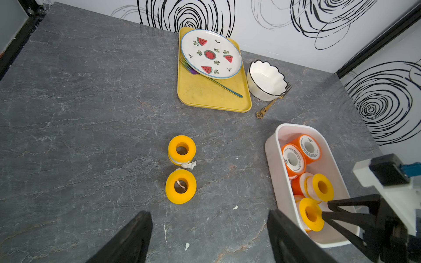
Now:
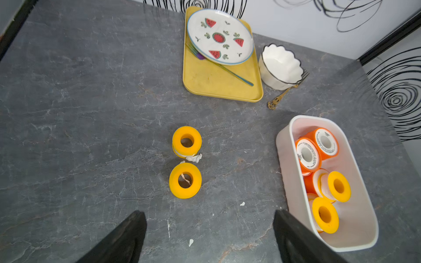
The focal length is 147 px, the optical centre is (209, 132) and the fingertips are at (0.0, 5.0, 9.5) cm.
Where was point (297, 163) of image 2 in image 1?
[284, 167]
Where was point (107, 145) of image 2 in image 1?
[106, 155]
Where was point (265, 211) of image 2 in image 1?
[257, 213]
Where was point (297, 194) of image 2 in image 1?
[285, 197]
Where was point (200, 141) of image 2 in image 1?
[194, 148]
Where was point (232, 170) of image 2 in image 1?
[225, 176]
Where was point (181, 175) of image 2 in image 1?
[176, 181]
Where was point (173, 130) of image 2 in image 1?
[168, 139]
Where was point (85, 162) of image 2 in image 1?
[84, 171]
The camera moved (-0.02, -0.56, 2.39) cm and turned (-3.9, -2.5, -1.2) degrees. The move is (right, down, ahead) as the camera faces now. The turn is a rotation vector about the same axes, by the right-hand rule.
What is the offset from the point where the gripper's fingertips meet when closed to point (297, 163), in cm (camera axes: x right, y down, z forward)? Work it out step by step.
Same point in image 1: (284, 167)
Lens distortion: small
With the camera's turn undone = (284, 167) rotated by (3.9, 2.5, 1.2) degrees = (290, 159)
Shift in x = 290 - 297 = -7 px, too small to triangulate
Estimated depth ~ 28.8 cm
Right of the camera ~ 17.3 cm
Down from the camera ~ 5.5 cm
From the fingertips = (right, down, depth) - fingertips = (17.3, 5.5, 28.8) - (0.0, 5.0, 9.5) = (17.3, 0.5, 19.3) cm
Is that point where the fingertips would close? no
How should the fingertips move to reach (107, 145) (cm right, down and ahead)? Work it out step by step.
Same point in image 1: (106, 155)
Lens distortion: small
With the camera's turn undone = (106, 155) rotated by (3.9, 2.5, 1.2) degrees = (116, 142)
Shift in x = 116 - 107 = 9 px, too small to triangulate
Estimated depth ~ 27.4 cm
Right of the camera ~ -18.9 cm
Down from the camera ~ 2.2 cm
From the fingertips = (right, down, depth) - fingertips = (-18.9, 2.2, 27.4) - (0.0, 5.0, 9.5) = (-18.9, -2.8, 17.9) cm
Is that point where the fingertips would close? no
